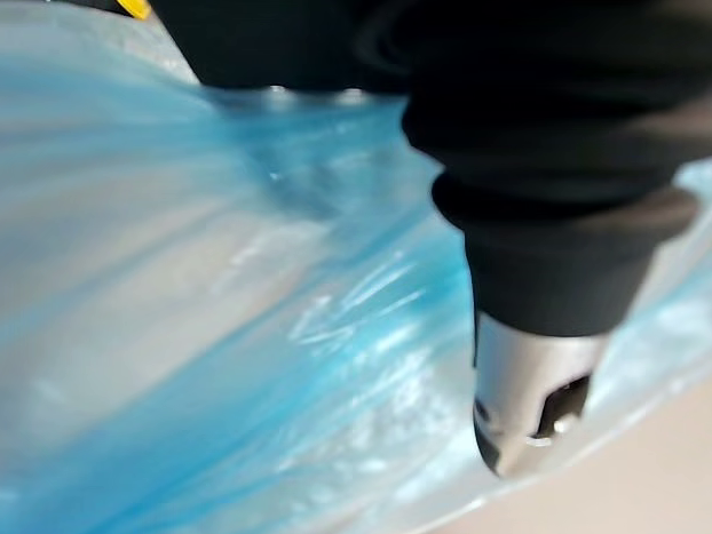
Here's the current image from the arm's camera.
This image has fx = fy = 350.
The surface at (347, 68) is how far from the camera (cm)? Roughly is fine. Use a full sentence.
The z-distance from the camera to the surface at (347, 68) is 9 centimeters.
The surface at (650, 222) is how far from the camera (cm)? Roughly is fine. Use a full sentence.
From where the picture was taken, the surface at (650, 222) is about 6 centimeters away.
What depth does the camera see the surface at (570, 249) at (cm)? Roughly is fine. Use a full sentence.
The estimated depth of the surface at (570, 249) from the camera is 7 centimeters.
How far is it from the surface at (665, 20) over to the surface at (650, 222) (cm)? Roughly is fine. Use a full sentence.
In the real scene, the surface at (665, 20) and the surface at (650, 222) are separated by 3 centimeters, point to point.
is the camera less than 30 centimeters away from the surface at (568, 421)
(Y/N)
Y.
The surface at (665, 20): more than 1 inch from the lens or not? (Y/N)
Y.
